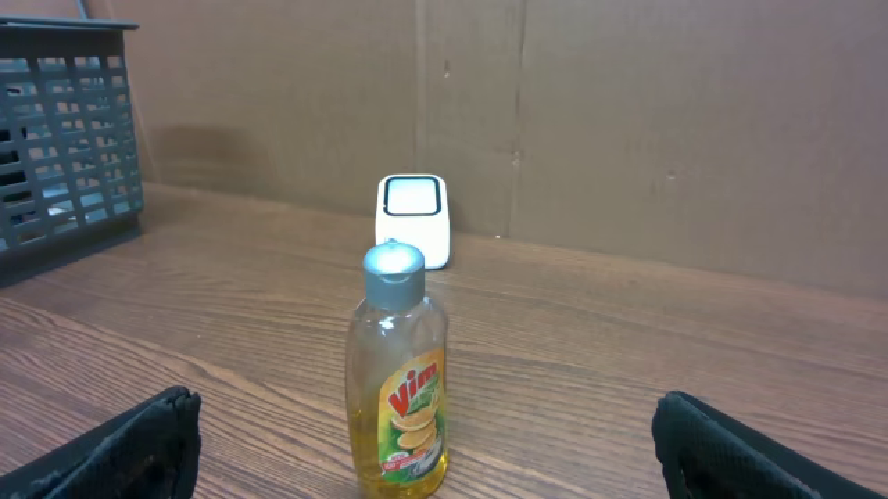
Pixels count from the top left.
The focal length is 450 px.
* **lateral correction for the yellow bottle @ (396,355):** Left.
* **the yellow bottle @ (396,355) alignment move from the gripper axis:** Left by 23 mm, down by 74 mm.
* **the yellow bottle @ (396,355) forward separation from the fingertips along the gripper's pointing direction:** 113 mm.
